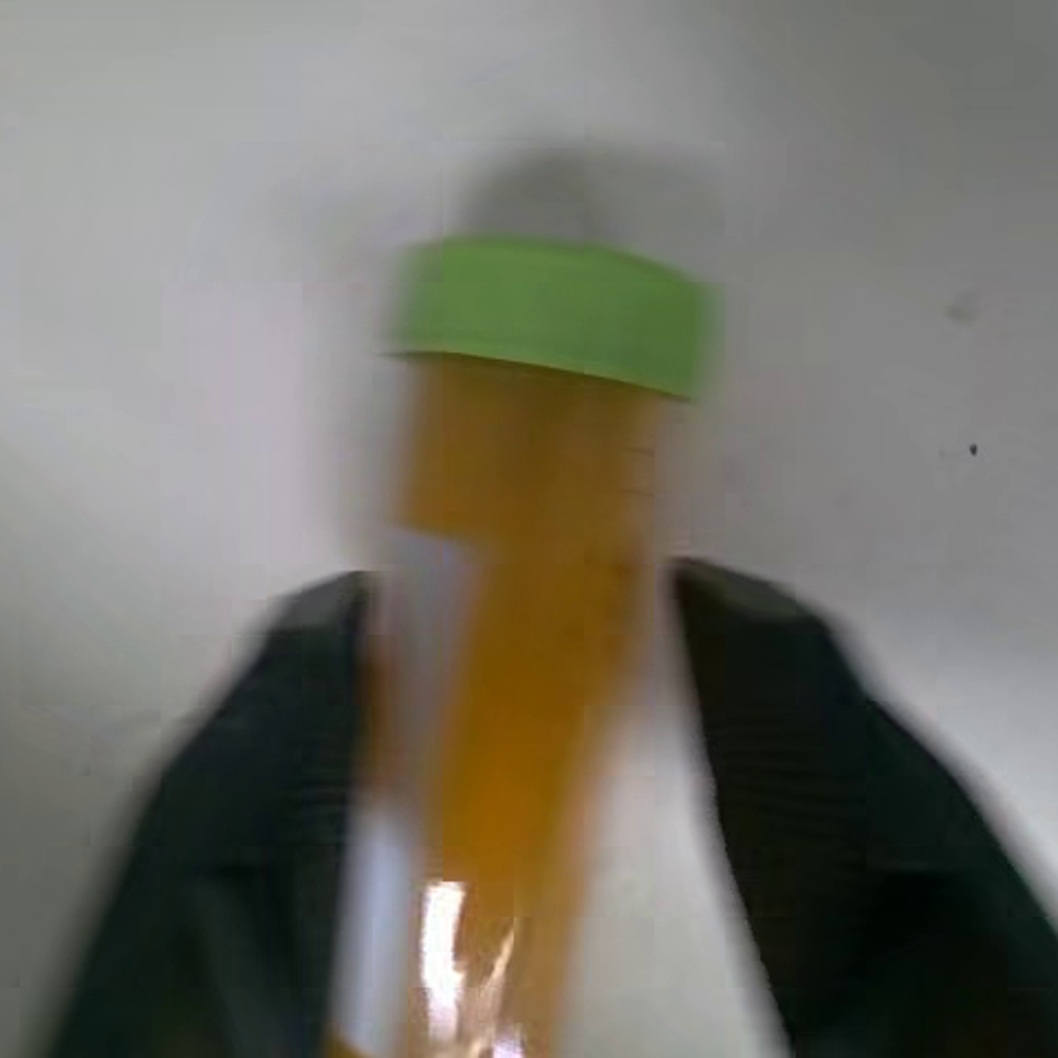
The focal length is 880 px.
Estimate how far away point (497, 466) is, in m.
0.091
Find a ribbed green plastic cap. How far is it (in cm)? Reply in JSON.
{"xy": [567, 307], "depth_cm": 8.5}
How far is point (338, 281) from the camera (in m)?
0.116
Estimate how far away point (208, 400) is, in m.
0.120
